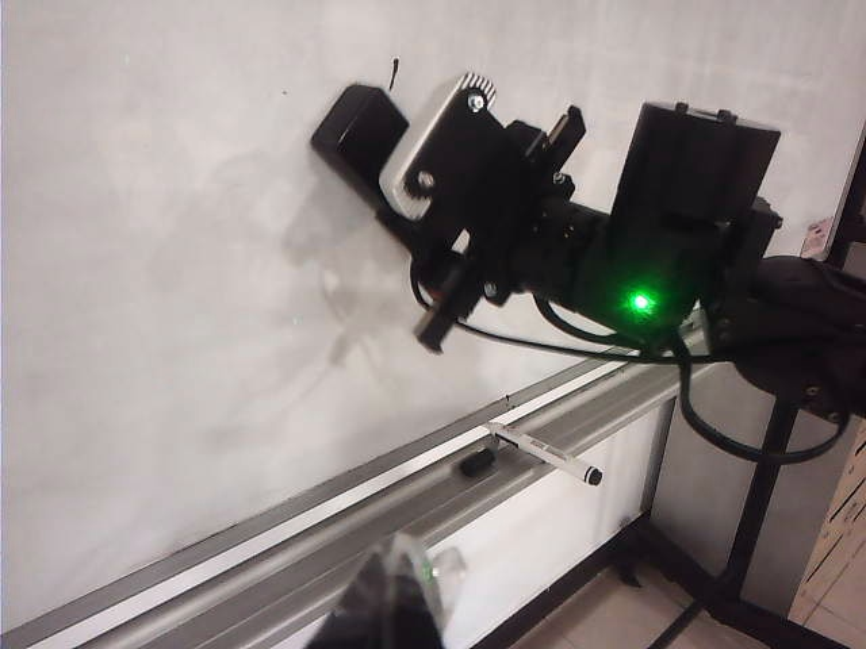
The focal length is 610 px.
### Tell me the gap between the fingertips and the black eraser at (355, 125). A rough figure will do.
The Euclidean distance from the gripper fingertips to the black eraser at (355, 125) is 31cm.

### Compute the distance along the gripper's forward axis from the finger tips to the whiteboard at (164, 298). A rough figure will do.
The approach-axis offset between the TCP and the whiteboard at (164, 298) is 24cm.

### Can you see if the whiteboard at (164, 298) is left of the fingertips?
yes

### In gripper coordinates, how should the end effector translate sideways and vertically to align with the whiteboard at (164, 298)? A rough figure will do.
The sideways and vertical offset from the gripper's axis to the whiteboard at (164, 298) is 15cm left and 7cm down.

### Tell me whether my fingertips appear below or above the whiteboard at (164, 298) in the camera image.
In the camera image, the fingertips are below the whiteboard at (164, 298).

